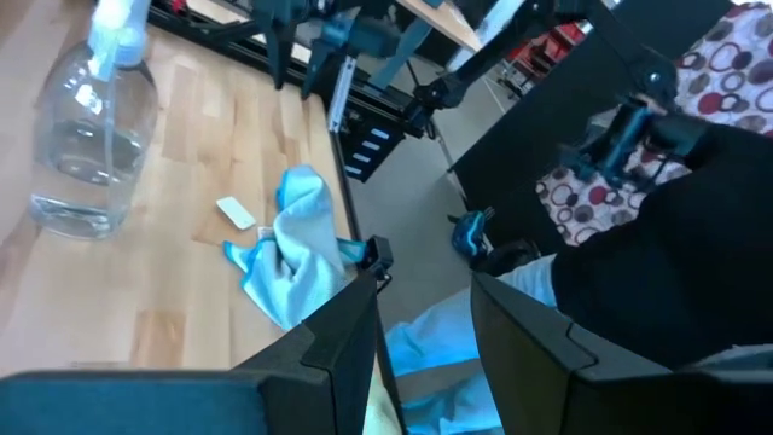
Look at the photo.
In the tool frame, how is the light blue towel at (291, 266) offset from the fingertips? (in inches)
left: 5.1 inches / down: 6.2 inches / forward: 13.0 inches
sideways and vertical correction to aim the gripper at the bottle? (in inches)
left: 9.3 inches / up: 1.0 inches
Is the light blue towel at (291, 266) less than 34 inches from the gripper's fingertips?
yes
